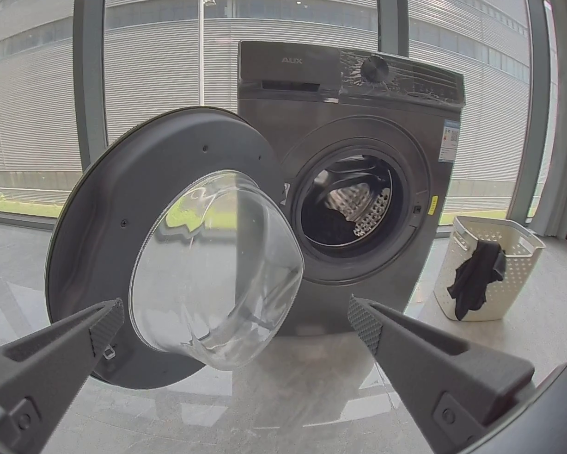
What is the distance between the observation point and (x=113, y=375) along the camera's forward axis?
9.35 inches

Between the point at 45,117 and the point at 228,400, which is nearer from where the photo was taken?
the point at 228,400

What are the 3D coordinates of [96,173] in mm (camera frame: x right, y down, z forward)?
(-166, -43, 169)

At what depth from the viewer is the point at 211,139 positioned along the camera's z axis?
0.882 feet

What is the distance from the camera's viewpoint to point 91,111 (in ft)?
2.59

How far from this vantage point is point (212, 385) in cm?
61.1

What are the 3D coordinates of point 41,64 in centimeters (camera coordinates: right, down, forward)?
(-124.8, -82.0, 65.0)

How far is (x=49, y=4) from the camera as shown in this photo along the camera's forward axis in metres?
0.50

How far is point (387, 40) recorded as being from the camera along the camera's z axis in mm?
917

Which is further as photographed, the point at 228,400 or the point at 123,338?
the point at 228,400

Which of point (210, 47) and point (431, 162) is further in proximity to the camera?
point (210, 47)

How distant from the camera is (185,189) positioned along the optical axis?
25.8 cm

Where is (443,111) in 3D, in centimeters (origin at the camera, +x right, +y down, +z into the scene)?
(41.9, -26.6, 52.0)

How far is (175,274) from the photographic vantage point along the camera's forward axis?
0.26 m

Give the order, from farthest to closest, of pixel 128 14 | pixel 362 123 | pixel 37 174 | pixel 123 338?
pixel 37 174
pixel 128 14
pixel 362 123
pixel 123 338

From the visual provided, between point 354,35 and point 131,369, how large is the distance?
1.41 metres

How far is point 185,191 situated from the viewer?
10.22 inches

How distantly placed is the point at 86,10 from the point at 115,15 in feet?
0.55

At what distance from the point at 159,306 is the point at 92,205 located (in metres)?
0.14

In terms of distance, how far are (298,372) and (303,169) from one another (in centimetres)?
58.4

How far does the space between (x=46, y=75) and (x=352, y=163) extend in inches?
59.73

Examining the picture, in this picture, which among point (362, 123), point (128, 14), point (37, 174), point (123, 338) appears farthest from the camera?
point (37, 174)

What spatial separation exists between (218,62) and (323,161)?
0.80 metres
